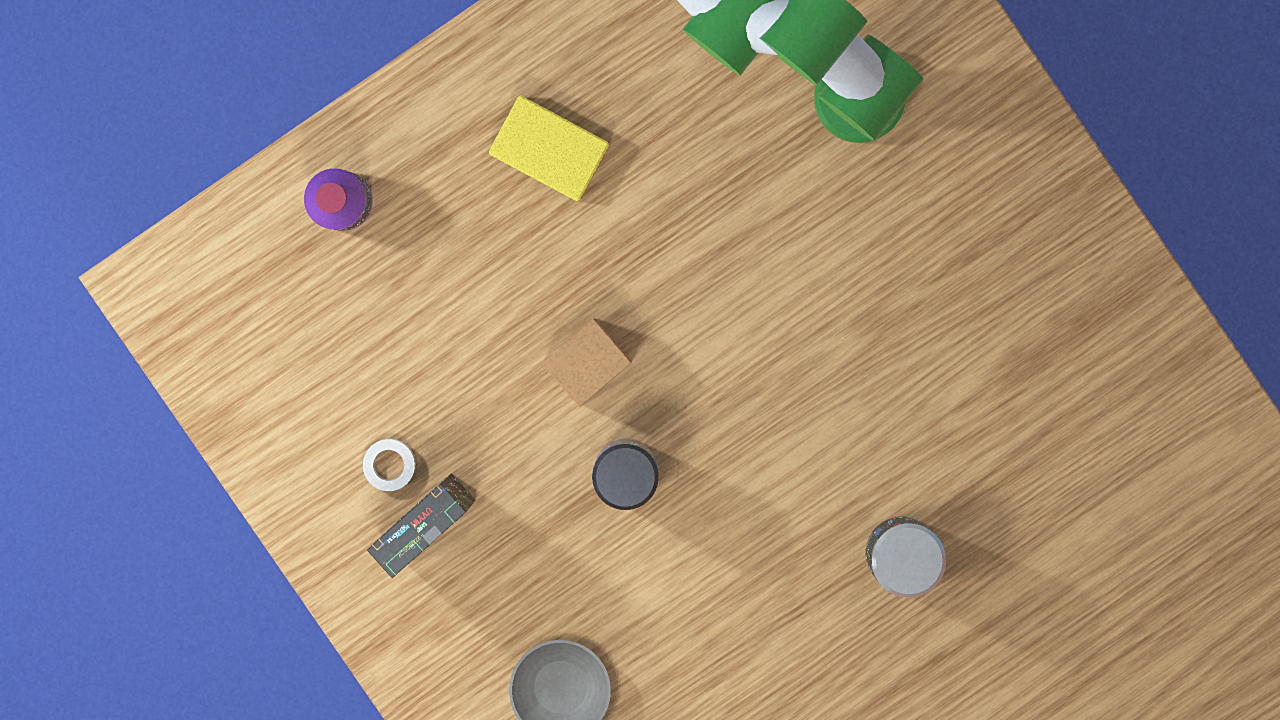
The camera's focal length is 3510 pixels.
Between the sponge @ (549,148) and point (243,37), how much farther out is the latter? by 0.81 m
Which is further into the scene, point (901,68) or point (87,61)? The more distant is point (87,61).
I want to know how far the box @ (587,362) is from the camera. Roughly 3.52 m.
